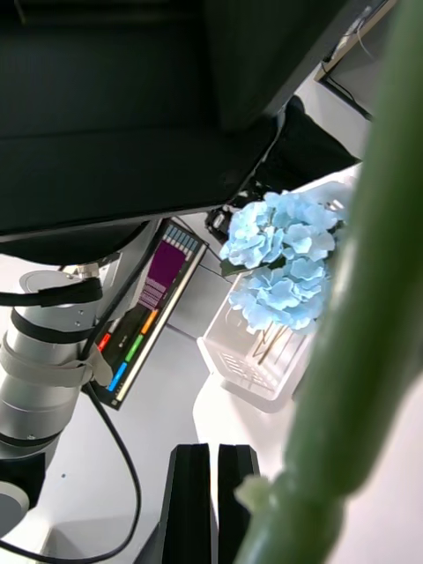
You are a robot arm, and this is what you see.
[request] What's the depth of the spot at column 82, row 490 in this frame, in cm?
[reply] 235.8 cm
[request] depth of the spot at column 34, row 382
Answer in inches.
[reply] 10.6 in
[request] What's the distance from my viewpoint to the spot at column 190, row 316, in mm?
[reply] 2205 mm
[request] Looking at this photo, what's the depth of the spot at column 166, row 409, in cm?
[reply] 231.8 cm
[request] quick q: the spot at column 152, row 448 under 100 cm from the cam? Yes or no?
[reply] no
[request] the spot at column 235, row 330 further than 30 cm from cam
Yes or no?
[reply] yes
